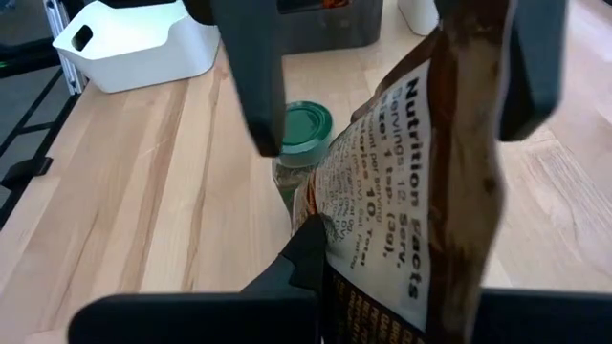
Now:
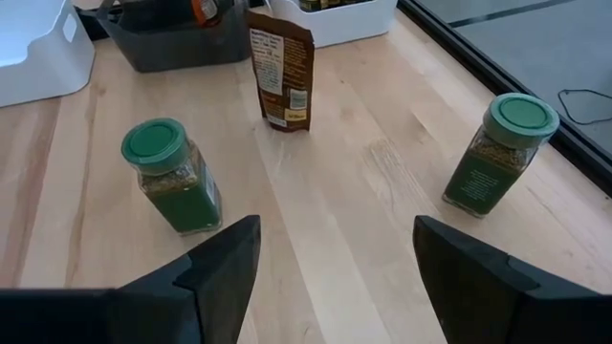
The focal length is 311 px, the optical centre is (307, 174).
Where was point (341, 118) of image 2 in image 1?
hidden
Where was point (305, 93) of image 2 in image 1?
hidden
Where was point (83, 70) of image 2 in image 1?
[210, 54]
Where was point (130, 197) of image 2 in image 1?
[248, 184]
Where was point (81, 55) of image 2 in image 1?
[209, 40]
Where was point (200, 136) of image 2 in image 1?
hidden
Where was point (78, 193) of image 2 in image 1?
[200, 174]
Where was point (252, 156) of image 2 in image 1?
hidden
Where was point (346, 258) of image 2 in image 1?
hidden
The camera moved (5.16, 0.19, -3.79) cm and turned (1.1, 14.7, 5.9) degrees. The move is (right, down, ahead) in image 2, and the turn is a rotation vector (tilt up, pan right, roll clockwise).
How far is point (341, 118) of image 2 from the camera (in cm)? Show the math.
In image 1: hidden, so can't triangulate
Depth by eye ≈ 37.3 cm
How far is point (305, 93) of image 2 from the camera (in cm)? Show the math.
In image 1: hidden, so can't triangulate
Depth by eye ≈ 32.4 cm
